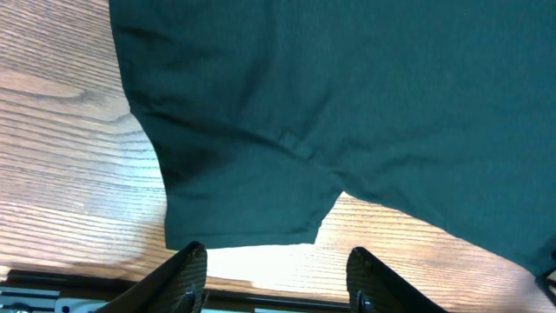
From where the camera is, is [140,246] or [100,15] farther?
[140,246]

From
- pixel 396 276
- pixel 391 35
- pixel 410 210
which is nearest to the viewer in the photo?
pixel 396 276

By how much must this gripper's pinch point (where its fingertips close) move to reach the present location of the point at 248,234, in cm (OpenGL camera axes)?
(-3.2, -4.6, -19.9)

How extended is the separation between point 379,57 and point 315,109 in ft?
0.214

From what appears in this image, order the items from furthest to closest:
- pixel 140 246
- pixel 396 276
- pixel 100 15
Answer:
pixel 140 246
pixel 100 15
pixel 396 276

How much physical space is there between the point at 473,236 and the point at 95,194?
1.381ft

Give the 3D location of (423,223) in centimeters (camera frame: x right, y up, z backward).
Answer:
(16.7, -7.6, -32.5)

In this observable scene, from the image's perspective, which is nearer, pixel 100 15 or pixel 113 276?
pixel 100 15

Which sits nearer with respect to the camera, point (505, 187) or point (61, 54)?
point (61, 54)

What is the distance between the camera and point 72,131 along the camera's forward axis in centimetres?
22.2

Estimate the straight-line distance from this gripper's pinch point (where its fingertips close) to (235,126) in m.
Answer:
0.159

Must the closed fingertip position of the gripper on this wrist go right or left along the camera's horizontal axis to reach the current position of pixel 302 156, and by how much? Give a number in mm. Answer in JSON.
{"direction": "right", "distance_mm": 22}

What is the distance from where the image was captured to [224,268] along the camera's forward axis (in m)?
0.317

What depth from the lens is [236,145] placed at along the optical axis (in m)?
0.247

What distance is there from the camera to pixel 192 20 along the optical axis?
0.649 ft

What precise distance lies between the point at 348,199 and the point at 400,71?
0.434 feet

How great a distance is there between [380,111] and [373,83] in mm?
28

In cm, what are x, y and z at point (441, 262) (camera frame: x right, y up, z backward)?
(21.1, -13.6, -36.3)

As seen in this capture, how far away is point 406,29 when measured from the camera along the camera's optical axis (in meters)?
0.219

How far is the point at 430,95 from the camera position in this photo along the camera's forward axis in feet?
0.815

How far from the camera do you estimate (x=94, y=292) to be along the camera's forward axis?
27.5cm

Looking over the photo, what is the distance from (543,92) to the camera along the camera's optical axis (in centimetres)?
26.2

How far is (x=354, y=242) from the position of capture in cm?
32.4

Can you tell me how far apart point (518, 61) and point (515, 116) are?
0.181ft

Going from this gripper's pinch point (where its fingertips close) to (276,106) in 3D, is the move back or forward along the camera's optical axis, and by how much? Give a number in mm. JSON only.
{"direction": "forward", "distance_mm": 141}

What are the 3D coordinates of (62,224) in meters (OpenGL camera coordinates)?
(-0.203, -0.063, -0.261)

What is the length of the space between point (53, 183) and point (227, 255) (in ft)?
0.574
